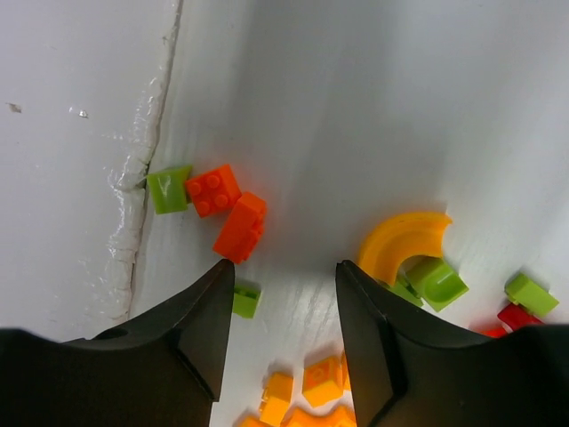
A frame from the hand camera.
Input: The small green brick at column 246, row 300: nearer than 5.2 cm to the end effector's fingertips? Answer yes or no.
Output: yes
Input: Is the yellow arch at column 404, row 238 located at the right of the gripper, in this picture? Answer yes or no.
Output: yes
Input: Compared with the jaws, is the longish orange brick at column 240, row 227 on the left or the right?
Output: left
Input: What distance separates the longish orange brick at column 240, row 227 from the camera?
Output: 13.5 cm
